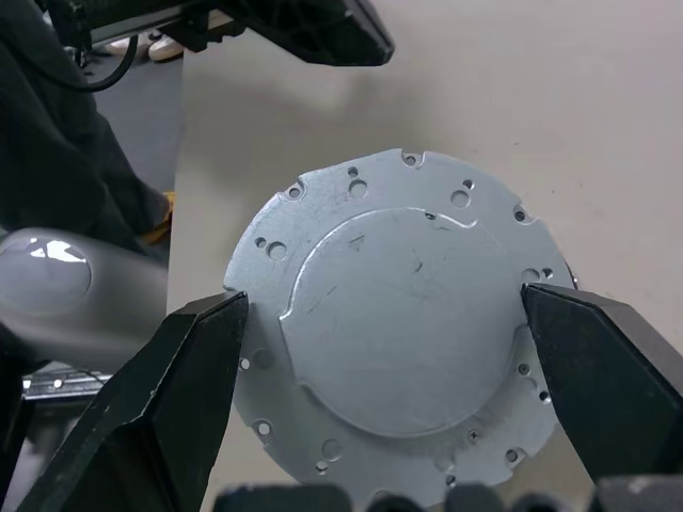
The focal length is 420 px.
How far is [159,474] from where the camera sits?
0.198 ft

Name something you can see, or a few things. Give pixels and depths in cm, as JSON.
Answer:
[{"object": "lid", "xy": [401, 330], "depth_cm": 9.7}]

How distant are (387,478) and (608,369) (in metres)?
0.05

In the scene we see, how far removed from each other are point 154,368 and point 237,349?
1.09 inches

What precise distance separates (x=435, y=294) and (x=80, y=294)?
0.978ft

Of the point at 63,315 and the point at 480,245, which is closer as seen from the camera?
the point at 480,245

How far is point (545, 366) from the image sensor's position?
0.288 feet

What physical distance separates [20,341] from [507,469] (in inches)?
13.20

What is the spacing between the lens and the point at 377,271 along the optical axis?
0.324ft

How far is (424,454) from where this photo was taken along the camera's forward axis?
93 mm

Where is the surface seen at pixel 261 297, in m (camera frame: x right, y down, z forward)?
(-0.017, 0.010, 0.100)

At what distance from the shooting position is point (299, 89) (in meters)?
0.23

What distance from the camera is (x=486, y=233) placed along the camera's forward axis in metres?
0.10

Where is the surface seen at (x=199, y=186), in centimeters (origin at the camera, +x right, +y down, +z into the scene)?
(-6.7, -3.4, 20.7)

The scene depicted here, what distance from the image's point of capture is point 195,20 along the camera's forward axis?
15.7cm

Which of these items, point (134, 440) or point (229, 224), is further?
point (229, 224)

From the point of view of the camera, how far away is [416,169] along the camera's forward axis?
10.3 cm

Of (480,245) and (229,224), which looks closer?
(480,245)
